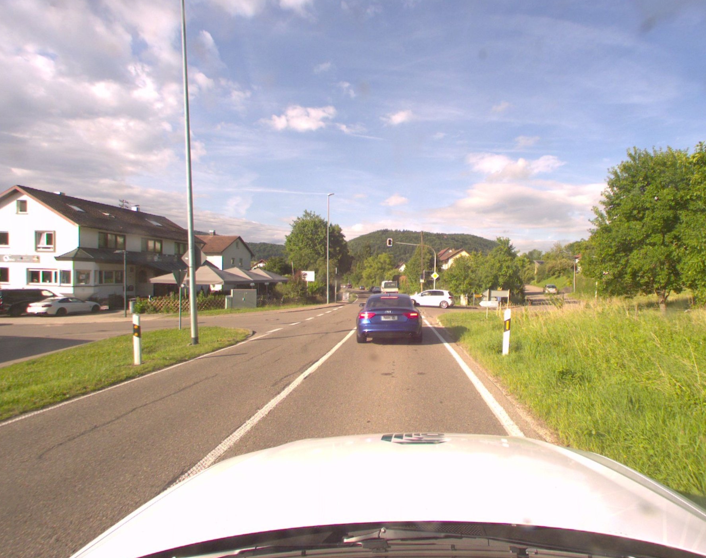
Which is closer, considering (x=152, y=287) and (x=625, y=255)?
(x=625, y=255)

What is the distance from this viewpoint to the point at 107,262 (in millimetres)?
36288

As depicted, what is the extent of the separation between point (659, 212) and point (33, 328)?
32521 mm

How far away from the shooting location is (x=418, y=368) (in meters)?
7.13

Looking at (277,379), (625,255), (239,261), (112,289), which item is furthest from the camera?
(239,261)

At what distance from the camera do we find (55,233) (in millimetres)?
35851

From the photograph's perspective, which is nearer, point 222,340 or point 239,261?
point 222,340

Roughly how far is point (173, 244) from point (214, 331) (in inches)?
1345

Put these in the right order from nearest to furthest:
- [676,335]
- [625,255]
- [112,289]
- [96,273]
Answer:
[676,335] → [625,255] → [96,273] → [112,289]

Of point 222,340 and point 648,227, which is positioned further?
point 648,227

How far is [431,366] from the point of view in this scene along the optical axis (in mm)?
7288

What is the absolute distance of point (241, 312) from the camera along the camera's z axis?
29.2m

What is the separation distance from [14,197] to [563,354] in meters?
44.4

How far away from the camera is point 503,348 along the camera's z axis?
7829mm

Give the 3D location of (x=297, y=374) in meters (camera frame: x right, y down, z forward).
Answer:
(-0.92, 1.69, 7.08)

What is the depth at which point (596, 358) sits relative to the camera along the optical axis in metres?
6.52

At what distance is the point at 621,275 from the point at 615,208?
11.5 feet

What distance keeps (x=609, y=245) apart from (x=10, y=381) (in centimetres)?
1990

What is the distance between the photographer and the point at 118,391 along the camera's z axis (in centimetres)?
660

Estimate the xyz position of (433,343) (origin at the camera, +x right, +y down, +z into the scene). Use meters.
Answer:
(2.27, 1.76, 10.28)

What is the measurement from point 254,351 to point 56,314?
1088 inches

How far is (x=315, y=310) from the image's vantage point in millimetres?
30024

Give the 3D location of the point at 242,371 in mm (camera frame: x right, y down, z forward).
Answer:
(-2013, 1738, 7630)
